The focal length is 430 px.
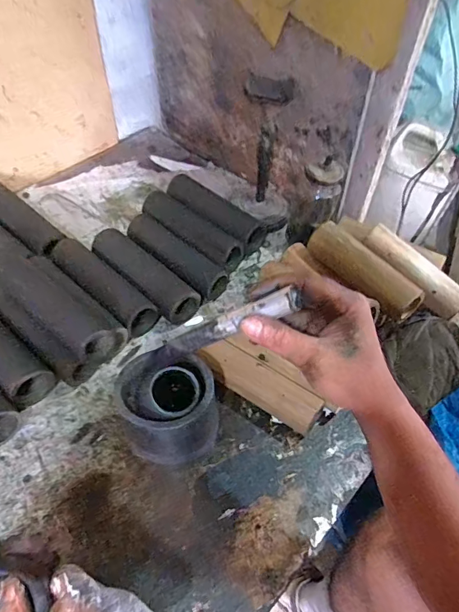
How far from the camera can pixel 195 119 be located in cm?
89.4

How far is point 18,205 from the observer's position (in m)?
0.73

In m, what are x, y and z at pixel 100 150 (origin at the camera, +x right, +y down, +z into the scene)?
(-0.241, -0.283, 0.908)

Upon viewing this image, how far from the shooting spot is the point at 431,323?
60.9cm

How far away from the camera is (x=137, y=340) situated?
61.6cm

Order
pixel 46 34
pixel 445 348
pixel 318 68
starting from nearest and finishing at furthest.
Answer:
pixel 445 348
pixel 318 68
pixel 46 34

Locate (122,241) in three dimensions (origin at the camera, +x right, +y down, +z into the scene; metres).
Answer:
(-0.159, -0.088, 0.693)

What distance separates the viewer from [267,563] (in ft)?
1.37

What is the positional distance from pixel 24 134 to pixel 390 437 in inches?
29.55

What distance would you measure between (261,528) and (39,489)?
0.25m

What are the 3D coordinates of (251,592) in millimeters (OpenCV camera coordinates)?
(22, 293, 397)

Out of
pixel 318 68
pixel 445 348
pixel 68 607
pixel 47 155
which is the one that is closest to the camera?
pixel 68 607

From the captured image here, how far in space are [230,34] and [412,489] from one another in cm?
70.5

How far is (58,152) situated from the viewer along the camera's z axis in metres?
0.84

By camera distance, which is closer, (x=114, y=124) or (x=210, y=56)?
(x=210, y=56)

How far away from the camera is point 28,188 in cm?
82.8

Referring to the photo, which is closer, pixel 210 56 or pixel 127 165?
pixel 210 56

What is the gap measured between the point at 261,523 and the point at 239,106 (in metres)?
0.67

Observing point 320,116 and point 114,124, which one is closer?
point 320,116

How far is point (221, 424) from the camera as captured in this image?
53.0 cm

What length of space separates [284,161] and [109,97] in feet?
1.13

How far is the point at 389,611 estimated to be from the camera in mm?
378

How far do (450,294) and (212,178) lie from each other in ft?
1.56
